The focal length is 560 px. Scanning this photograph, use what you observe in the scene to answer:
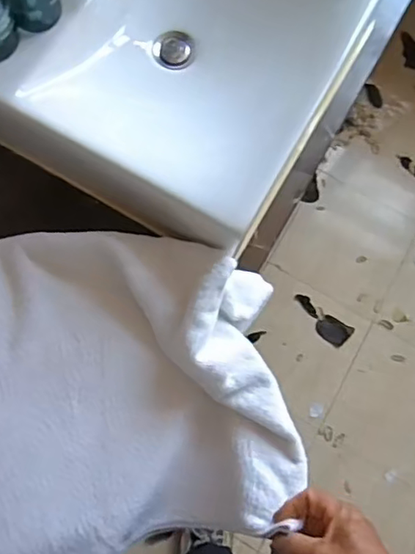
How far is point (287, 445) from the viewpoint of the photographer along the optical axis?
0.646m

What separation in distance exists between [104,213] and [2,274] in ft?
0.525

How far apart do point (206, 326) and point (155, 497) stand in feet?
0.715

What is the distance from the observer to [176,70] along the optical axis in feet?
2.599

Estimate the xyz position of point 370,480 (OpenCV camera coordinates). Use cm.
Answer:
(37.8, 47.2, 135.6)

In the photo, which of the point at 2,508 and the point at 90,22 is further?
the point at 90,22

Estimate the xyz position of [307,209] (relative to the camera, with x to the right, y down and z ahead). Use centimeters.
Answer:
(27.0, -18.5, 151.7)

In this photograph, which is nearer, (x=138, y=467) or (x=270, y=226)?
(x=138, y=467)

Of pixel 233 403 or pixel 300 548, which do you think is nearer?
pixel 300 548

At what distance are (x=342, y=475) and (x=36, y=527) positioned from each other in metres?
0.882

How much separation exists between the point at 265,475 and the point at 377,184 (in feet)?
3.622

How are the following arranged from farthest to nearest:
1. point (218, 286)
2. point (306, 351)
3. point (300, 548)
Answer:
point (306, 351)
point (218, 286)
point (300, 548)

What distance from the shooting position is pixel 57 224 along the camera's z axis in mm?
775

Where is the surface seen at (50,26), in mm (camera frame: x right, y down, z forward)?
(-204, -324, 692)

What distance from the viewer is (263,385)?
673 mm

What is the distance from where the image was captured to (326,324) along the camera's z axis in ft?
4.733

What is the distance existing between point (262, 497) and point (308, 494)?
53 millimetres

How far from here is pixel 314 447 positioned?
1.374m

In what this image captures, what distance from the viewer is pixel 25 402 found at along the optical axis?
686 millimetres

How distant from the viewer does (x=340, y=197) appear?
5.020 ft

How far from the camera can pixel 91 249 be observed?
2.294 feet

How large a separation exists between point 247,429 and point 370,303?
2.887 feet

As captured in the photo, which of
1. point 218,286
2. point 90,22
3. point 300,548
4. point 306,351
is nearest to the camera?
point 300,548
